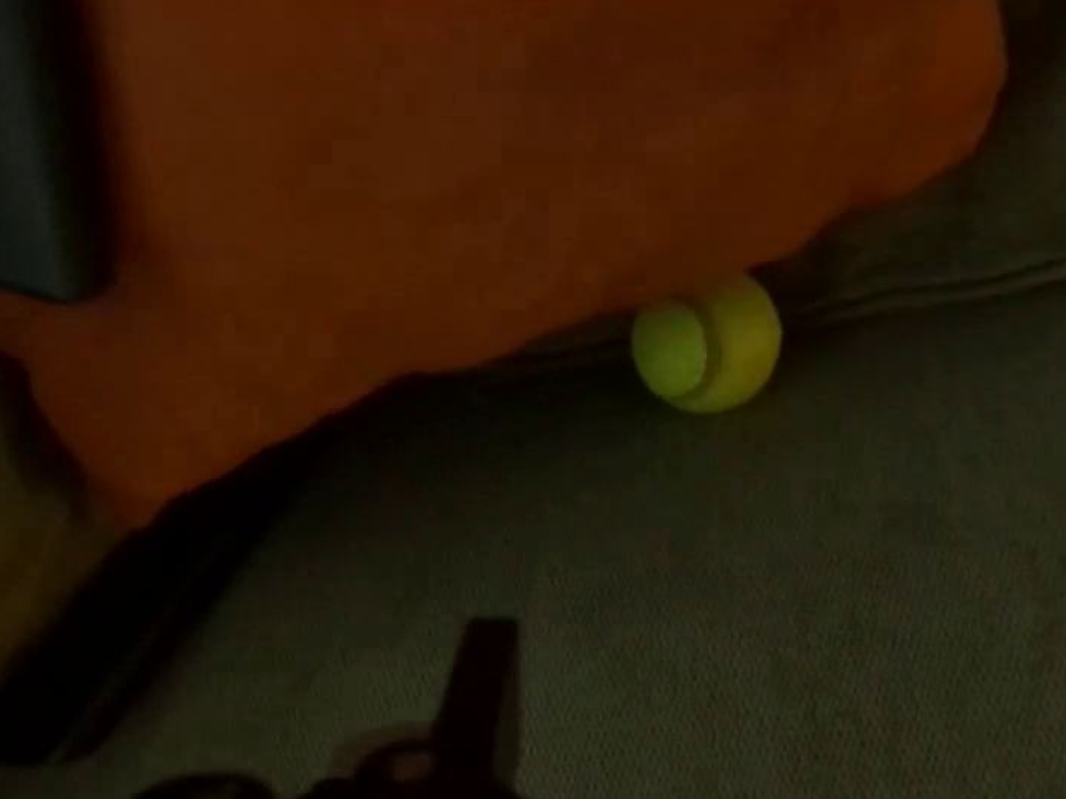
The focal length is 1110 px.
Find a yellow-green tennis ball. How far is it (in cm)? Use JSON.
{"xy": [701, 337], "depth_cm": 41.8}
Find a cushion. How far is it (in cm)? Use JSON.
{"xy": [829, 579], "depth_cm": 40.8}
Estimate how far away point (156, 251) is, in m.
0.318
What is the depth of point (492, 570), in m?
0.451
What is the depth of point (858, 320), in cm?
48.7
